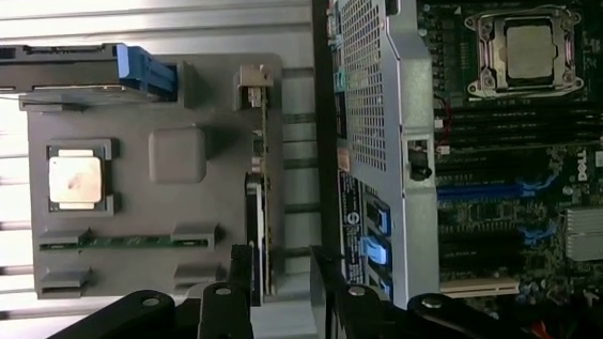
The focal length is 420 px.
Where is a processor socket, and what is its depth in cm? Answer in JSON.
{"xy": [525, 44], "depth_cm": 35.0}
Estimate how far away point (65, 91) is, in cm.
22.9
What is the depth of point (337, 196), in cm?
36.0
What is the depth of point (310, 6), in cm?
36.9
